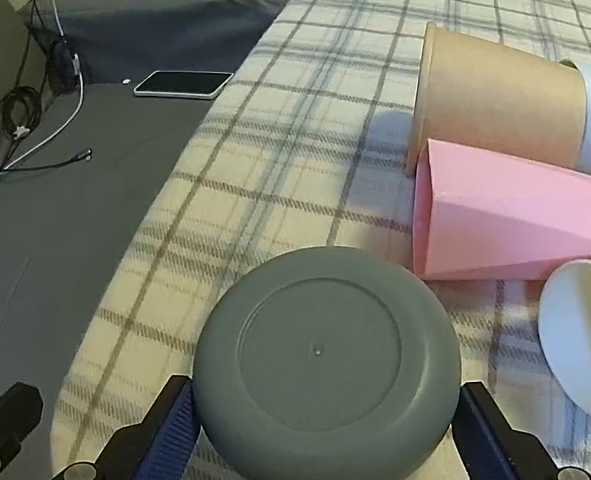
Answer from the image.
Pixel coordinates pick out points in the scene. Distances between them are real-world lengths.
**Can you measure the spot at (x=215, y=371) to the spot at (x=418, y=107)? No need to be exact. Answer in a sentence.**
The 3D distance between the spot at (x=215, y=371) and the spot at (x=418, y=107) comes to 16 centimeters.

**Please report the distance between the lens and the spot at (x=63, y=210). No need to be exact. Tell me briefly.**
The depth of the spot at (x=63, y=210) is 58 centimeters.

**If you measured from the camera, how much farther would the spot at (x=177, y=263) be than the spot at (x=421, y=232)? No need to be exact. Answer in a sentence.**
From the viewpoint, the spot at (x=177, y=263) is farther than the spot at (x=421, y=232) by approximately 5 centimeters.

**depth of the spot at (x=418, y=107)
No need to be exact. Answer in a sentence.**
Seen from the camera, the spot at (x=418, y=107) lies at a depth of 20 centimeters.

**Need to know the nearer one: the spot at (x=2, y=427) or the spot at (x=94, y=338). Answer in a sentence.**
Of the spot at (x=94, y=338) and the spot at (x=2, y=427), the one nearer the lens is the spot at (x=2, y=427).

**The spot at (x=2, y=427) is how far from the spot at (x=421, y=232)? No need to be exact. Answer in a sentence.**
The Euclidean distance from the spot at (x=421, y=232) to the spot at (x=2, y=427) measures 19 centimeters.

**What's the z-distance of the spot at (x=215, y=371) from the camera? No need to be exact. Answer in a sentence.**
Along the camera's viewing axis, the spot at (x=215, y=371) is 10 centimeters out.

